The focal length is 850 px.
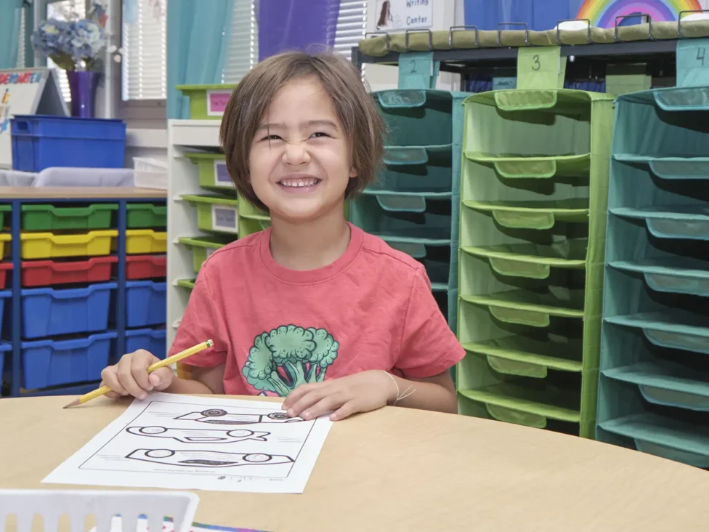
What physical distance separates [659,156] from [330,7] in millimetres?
1389

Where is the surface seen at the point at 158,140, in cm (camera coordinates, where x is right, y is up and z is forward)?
(-83, 53, 362)

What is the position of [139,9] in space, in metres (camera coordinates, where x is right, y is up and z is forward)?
(-0.97, 1.16, 3.84)

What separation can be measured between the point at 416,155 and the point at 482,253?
11.4 inches

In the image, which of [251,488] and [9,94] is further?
[9,94]

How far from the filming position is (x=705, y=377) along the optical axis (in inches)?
61.8

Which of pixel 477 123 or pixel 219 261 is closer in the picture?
pixel 219 261

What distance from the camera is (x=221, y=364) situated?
1.14m

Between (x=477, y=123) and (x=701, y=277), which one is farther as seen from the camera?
(x=477, y=123)

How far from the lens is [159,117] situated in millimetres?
3807

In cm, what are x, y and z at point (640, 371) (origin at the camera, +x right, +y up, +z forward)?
(53, -20, 158)

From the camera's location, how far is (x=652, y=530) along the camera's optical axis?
1.84 ft

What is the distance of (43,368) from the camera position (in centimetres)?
256

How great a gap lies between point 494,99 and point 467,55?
17cm

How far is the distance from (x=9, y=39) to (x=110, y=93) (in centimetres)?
74

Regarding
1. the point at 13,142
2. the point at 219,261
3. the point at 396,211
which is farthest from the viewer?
the point at 13,142

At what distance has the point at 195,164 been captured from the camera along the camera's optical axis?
106 inches

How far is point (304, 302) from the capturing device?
42.8 inches

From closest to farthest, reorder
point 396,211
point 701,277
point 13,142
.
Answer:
point 701,277 → point 396,211 → point 13,142

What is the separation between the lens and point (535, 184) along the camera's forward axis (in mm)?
1868

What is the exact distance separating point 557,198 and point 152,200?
1432mm

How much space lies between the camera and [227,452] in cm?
71

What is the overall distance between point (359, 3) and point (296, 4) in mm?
351
